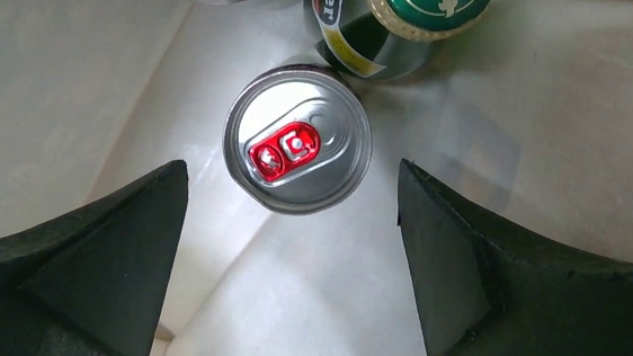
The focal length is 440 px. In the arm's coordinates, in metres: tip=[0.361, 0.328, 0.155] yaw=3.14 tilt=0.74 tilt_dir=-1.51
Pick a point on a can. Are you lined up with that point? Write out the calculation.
Can: at (295, 136)
Spot straight below the gripper: (291, 168)
Gap right in the image ≈ 0.001 m
Gap up in the image ≈ 0.011 m
Image right, in the arm's axes = (cos(yaw), sin(yaw)) = (cos(3.14), sin(3.14)) = (-1.000, 0.002)
Image up, in the arm's axes = (-sin(yaw), cos(yaw)) = (-0.002, -1.000)
Move = gap right × image right + gap up × image up = 0.001 × (-1.000, 0.002) + 0.011 × (-0.002, -1.000) = (-0.001, -0.011) m
New position = tip + move = (0.361, 0.328) + (-0.001, -0.011) = (0.360, 0.317) m
Length of the move = √((-0.001)² + (-0.011)²) = 0.011 m
Lined up (within 0.02 m)? 0.011 < 0.02, so yes
